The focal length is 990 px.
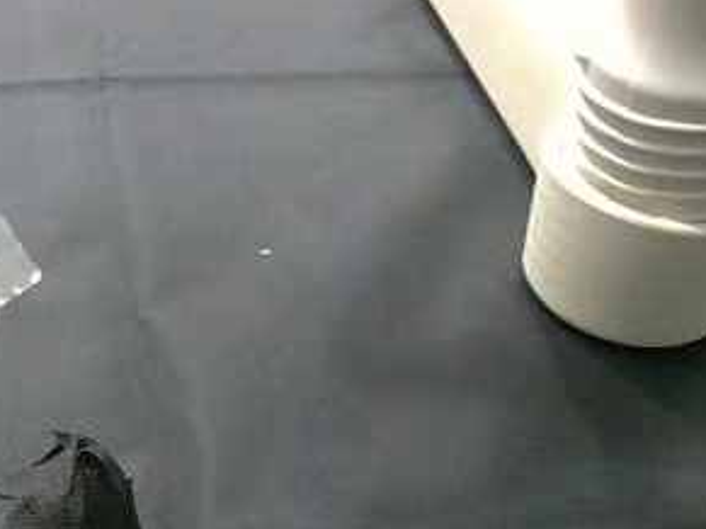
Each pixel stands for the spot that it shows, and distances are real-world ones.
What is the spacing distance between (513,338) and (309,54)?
0.473 ft

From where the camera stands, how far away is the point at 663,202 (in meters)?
0.194

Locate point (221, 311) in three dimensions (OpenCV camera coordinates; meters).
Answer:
(-0.029, 0.011, 0.221)

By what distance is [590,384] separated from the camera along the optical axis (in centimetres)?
20.7

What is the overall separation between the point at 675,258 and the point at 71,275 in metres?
0.133

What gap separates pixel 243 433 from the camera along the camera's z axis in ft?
0.631

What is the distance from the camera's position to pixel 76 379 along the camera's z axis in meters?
0.202

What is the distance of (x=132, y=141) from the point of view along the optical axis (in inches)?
10.94

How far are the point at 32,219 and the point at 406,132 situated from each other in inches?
4.19

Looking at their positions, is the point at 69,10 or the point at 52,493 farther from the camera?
the point at 69,10

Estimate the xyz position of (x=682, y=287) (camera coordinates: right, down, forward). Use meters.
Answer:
(0.068, 0.005, 0.203)

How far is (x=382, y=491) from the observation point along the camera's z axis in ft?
0.597

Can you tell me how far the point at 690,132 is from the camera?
0.596 ft

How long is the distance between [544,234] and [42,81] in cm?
16.6

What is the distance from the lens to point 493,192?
0.872 ft

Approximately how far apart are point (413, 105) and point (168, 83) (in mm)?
74

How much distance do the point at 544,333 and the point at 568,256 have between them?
0.019 m

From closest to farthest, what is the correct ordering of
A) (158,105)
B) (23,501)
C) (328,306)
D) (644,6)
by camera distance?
(23,501) < (644,6) < (328,306) < (158,105)

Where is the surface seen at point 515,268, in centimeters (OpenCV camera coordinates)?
(3.9, 0.1, 23.9)

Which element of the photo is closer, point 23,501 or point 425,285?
point 23,501

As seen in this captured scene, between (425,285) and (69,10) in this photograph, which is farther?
(69,10)

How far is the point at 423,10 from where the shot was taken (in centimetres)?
35.7

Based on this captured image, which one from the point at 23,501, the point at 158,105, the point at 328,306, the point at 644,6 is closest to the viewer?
the point at 23,501
